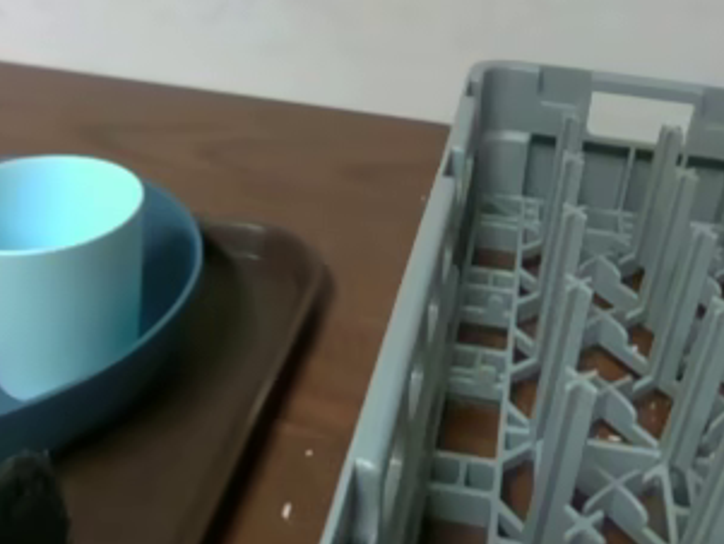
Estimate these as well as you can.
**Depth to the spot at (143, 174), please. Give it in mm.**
523

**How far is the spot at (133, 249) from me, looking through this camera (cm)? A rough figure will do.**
31

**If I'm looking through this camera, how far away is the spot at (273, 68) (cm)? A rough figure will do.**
63

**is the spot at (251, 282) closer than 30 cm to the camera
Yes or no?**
No

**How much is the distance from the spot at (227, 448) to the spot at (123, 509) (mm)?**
44

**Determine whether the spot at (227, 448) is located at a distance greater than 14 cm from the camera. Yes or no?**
Yes

